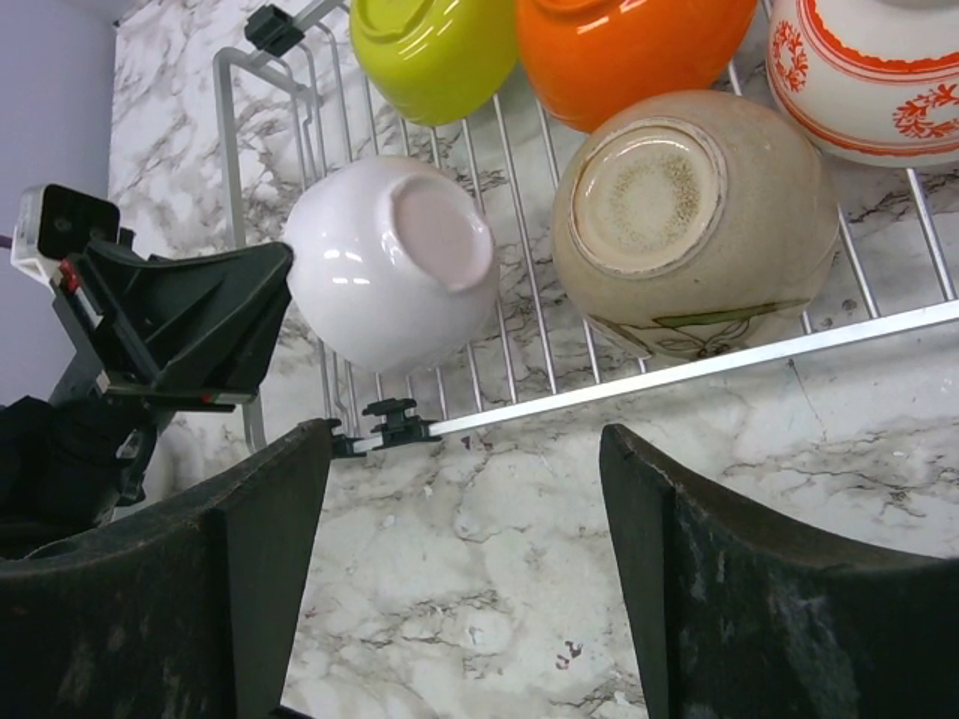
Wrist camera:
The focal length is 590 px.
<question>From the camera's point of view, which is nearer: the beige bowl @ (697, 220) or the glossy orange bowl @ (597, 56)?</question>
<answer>The beige bowl.</answer>
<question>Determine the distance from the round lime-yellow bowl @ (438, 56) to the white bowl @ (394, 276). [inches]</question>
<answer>About 5.3 inches.</answer>
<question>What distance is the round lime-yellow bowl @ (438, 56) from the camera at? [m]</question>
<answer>About 0.306 metres.</answer>
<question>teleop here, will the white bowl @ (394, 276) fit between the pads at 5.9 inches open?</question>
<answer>Yes.</answer>
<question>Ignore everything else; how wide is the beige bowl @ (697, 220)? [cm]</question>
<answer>About 11.0 centimetres.</answer>
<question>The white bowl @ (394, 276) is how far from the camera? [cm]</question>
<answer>About 25.6 centimetres.</answer>
